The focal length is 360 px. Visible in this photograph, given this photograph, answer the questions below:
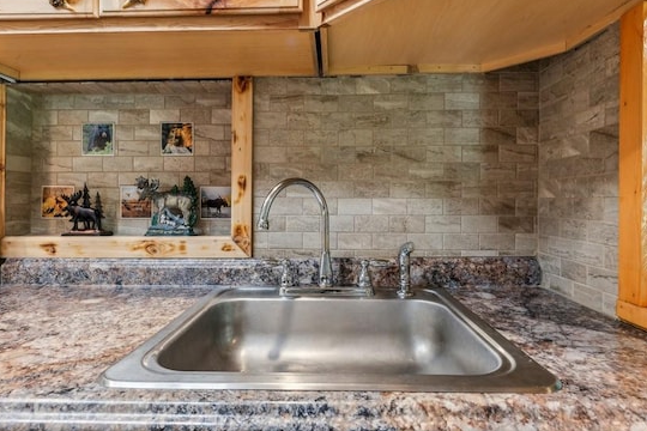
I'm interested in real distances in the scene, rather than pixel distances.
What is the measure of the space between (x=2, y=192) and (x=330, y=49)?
47.7 inches

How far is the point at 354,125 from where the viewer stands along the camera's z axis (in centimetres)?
121

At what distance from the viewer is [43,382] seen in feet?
1.84

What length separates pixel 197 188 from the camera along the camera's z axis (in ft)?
4.28

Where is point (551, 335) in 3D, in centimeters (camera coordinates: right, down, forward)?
(48, 25, 78)

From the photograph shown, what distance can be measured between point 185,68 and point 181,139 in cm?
26

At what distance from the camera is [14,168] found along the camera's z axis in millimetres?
1255

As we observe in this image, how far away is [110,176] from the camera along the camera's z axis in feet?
4.30

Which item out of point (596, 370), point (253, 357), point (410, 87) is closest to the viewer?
point (596, 370)

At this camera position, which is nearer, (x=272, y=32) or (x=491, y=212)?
(x=272, y=32)

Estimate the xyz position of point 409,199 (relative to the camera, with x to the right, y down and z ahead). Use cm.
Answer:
(29, -6, 121)

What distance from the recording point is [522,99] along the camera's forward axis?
119cm

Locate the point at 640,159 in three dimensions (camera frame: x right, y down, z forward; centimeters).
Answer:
(70, -12, 81)

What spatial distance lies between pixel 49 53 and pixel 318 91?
2.63 feet

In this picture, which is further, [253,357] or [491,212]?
[491,212]

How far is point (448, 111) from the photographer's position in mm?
1200

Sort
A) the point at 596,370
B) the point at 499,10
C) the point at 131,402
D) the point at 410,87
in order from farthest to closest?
the point at 410,87 → the point at 499,10 → the point at 596,370 → the point at 131,402

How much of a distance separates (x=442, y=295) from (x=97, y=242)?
1126mm

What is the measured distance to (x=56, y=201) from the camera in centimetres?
132

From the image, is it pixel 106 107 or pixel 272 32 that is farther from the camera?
pixel 106 107

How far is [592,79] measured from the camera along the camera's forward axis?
0.96 meters

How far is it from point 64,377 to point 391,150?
1.02m

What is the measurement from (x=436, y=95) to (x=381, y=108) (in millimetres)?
188
